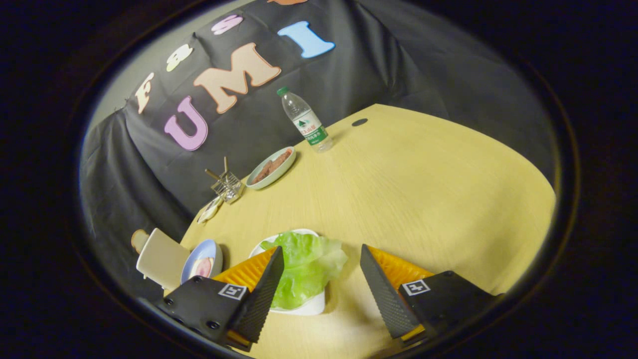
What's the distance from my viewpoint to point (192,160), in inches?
29.9 inches

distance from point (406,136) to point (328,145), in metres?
0.227 metres

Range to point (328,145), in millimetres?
461 millimetres

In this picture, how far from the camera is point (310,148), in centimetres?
56.2 centimetres

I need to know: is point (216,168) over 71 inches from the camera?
no

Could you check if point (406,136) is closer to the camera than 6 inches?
no

